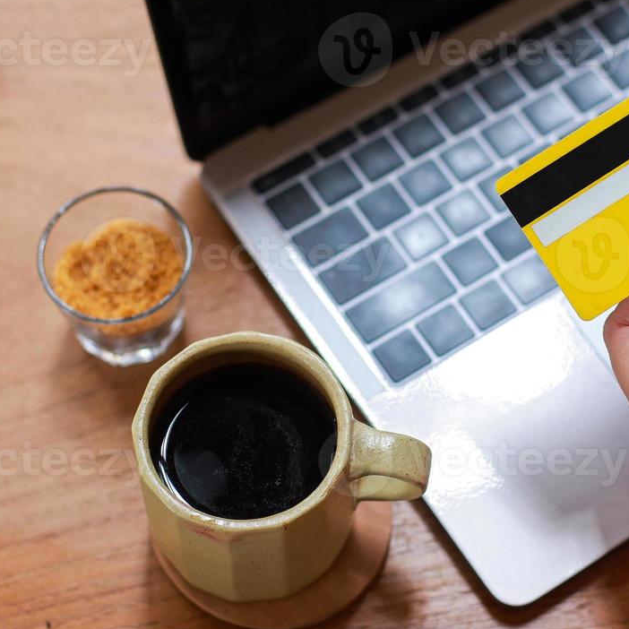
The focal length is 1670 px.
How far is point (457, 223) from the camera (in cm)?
65.1
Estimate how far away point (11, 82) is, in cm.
68.2
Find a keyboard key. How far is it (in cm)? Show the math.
Pixel: (400, 301)
Opposite edges: (353, 326), (445, 276)
Span in the image = sqrt((445 - 353)^2 + (326 - 276)^2) = 105 px
True span: about 4.0 cm
Depth = focal length * true span / span in the image = 1670 * 4.0 / 105 = 63.6 cm
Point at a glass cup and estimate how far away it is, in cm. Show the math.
Pixel: (142, 323)
Opposite edges: (99, 189), (142, 362)
Span in the image = sqrt((142 - 99)^2 + (362 - 189)^2) = 178 px
True span: about 6.7 cm
Depth = focal length * true span / span in the image = 1670 * 6.7 / 178 = 62.9 cm
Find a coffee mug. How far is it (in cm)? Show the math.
Pixel: (294, 528)
Opposite edges: (149, 520), (417, 441)
Span in the image = sqrt((417 - 149)^2 + (520 - 441)^2) = 279 px
True span: about 9.1 cm
Depth = focal length * true span / span in the image = 1670 * 9.1 / 279 = 54.5 cm
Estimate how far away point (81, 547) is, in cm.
60.4
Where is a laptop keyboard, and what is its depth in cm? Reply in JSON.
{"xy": [516, 104], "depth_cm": 68.0}
